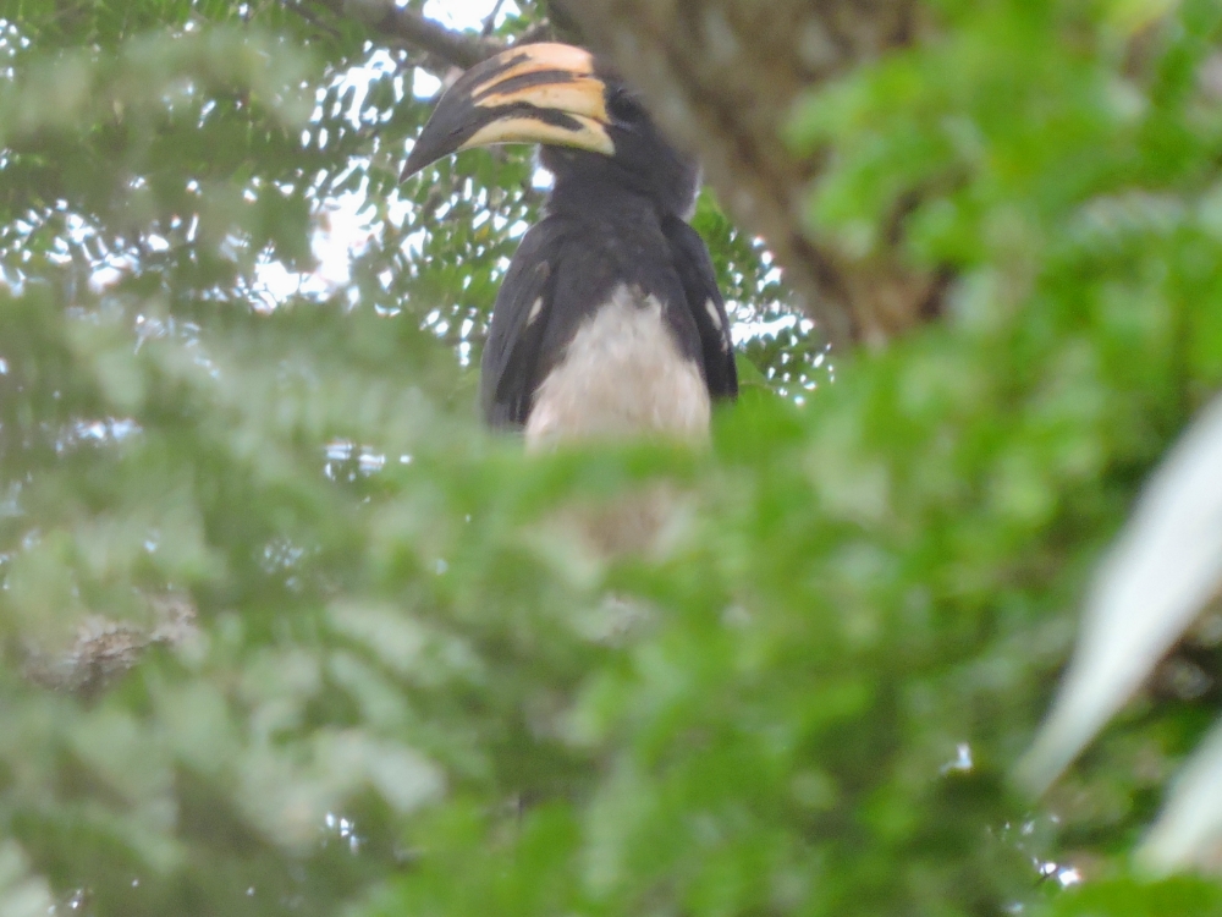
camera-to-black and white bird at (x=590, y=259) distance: 152.6 cm
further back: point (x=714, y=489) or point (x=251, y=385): point (x=251, y=385)
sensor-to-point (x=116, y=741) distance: 95.2 cm
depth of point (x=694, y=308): 152.0 cm
